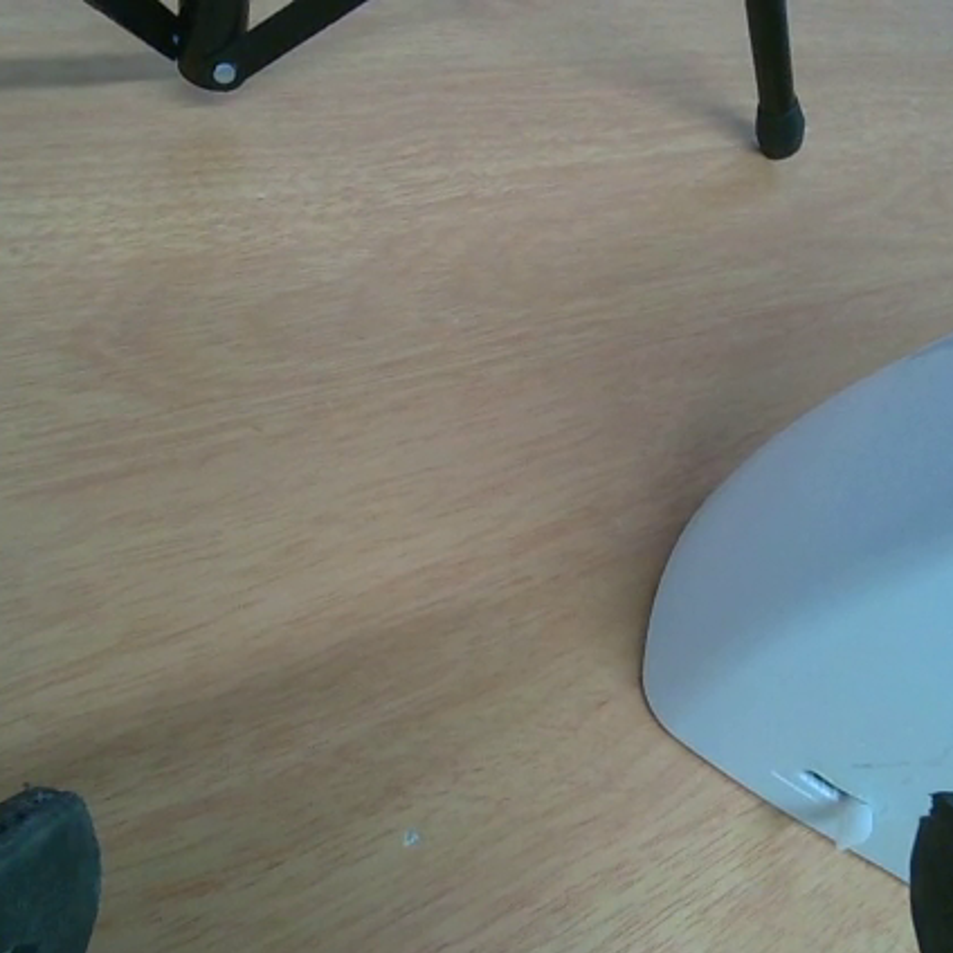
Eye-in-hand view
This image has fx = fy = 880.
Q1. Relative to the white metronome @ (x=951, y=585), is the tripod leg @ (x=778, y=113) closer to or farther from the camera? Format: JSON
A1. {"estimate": "farther"}

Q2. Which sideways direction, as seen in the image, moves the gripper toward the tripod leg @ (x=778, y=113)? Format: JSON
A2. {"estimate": "right"}

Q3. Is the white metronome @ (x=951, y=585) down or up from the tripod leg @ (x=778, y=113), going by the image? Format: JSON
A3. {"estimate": "down"}

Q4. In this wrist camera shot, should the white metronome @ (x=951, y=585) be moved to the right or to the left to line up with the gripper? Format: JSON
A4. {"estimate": "left"}

